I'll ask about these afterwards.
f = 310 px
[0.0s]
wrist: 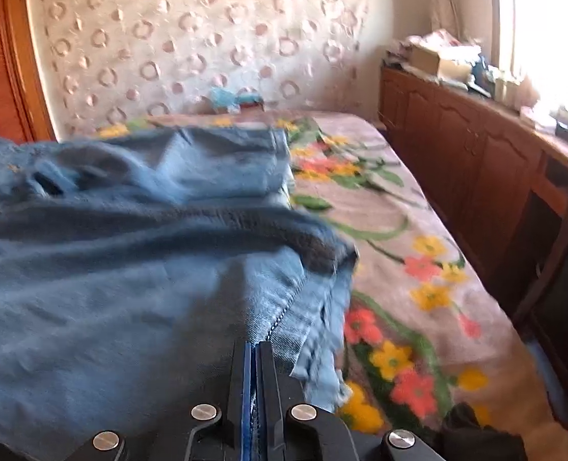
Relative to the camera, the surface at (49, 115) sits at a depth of 1.80 m.
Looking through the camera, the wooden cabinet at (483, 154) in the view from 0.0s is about 1.03 m away.
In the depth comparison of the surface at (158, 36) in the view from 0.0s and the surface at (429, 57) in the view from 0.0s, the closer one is the surface at (429, 57) in the view from 0.0s.
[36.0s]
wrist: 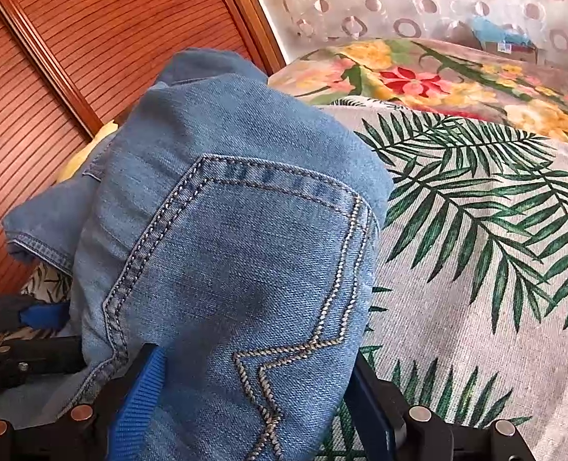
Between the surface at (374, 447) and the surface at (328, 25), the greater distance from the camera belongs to the surface at (328, 25).
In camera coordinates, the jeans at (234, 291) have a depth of 0.10 m.
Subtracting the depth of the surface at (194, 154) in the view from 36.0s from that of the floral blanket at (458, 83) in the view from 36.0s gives 0.54 m.
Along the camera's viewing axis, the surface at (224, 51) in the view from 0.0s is 1.82 m out.
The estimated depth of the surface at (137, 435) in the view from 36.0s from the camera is 0.07 m.
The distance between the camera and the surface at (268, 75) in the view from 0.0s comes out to 1.92 m.
